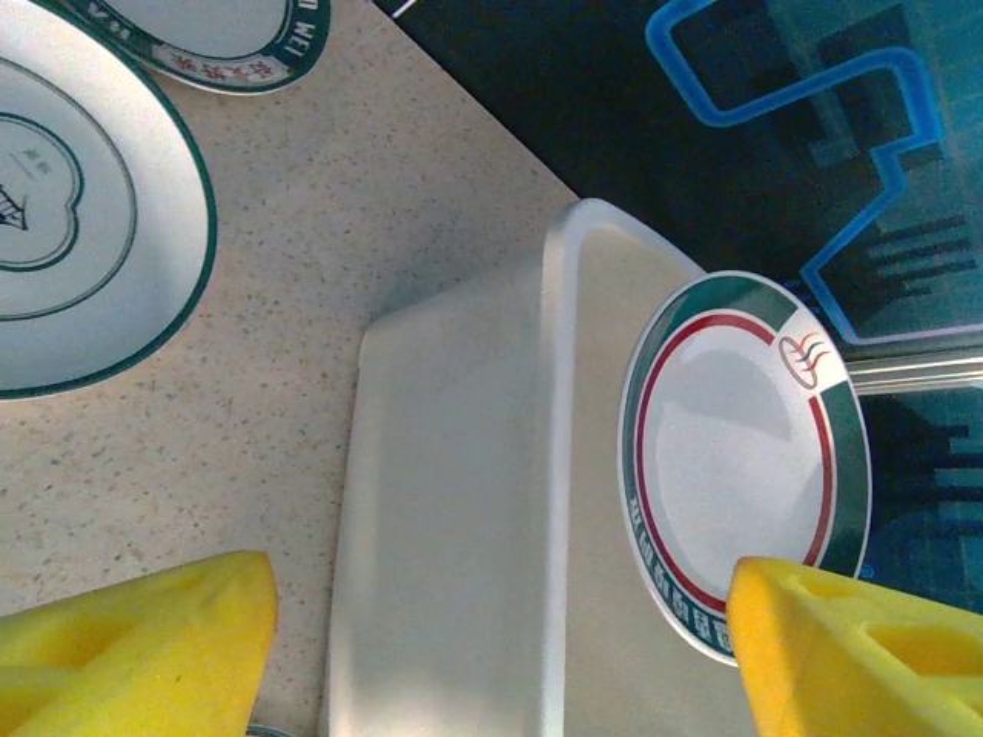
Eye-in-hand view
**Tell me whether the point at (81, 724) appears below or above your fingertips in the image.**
The point at (81, 724) appears below the fingertips in the image.

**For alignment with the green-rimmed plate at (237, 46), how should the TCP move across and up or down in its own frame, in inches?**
Go 6.1 inches left and 3.3 inches up.

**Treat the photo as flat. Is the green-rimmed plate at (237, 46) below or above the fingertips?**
The green-rimmed plate at (237, 46) appears above the fingertips in the photo.

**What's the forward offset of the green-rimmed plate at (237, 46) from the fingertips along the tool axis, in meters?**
It's 0.322 meters.

